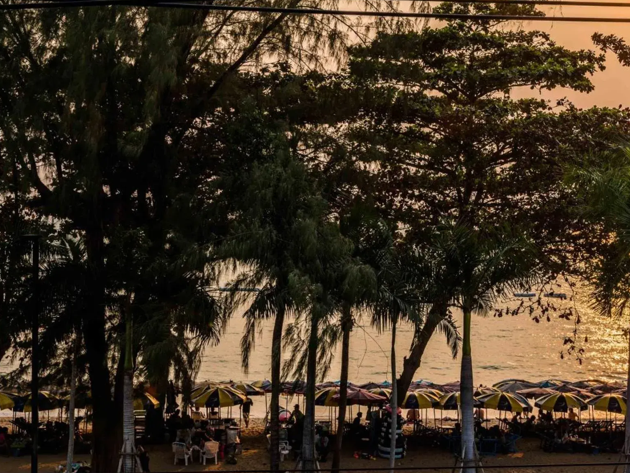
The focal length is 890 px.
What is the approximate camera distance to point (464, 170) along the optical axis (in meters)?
24.9

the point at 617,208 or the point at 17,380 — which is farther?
the point at 17,380

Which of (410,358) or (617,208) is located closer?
(617,208)

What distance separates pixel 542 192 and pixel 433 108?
393 centimetres

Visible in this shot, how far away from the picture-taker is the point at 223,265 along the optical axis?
20338mm

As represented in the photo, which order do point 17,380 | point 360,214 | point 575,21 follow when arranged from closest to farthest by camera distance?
point 575,21 → point 360,214 → point 17,380

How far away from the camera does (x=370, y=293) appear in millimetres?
18782

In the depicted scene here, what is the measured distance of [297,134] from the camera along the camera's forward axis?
2163cm

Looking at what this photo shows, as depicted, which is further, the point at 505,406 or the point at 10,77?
the point at 505,406

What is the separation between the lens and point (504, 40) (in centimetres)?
2492

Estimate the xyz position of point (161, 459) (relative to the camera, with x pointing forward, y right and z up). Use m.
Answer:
(26.54, -4.57, -6.66)

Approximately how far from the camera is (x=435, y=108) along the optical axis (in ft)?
78.6

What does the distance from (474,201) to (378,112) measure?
3695 millimetres

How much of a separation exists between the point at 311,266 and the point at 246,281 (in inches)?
60.2

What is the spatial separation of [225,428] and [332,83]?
1160 cm

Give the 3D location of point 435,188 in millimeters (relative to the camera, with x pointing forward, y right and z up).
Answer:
(24914, 3396, 1338)

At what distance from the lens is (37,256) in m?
19.3

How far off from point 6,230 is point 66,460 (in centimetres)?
659

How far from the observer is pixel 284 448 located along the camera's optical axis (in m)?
25.4

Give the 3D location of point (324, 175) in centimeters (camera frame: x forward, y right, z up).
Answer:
(2214, 23, 153)

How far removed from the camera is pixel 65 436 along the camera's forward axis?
28.3 meters

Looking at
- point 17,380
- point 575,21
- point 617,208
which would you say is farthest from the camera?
point 17,380

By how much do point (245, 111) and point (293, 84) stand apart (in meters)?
1.61
